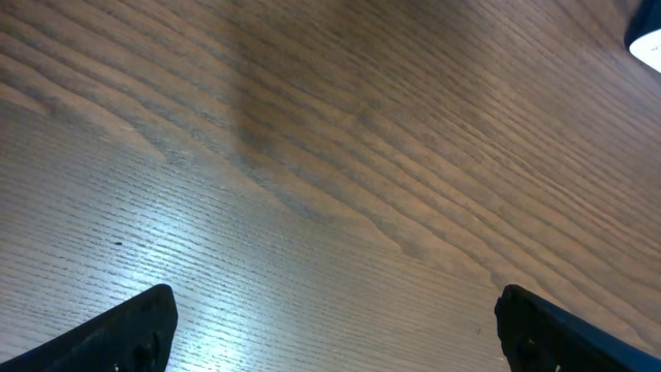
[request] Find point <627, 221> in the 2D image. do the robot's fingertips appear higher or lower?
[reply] In the 2D image, the robot's fingertips appear lower than point <627, 221>.
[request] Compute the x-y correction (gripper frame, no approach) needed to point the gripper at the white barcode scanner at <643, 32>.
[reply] It's 21.4 cm right and 6.7 cm up in the gripper's frame.
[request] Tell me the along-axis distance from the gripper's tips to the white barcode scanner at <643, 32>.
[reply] Estimated 18.3 cm.
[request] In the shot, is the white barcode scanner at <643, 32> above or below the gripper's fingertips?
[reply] In the shot, the white barcode scanner at <643, 32> is above the gripper's fingertips.
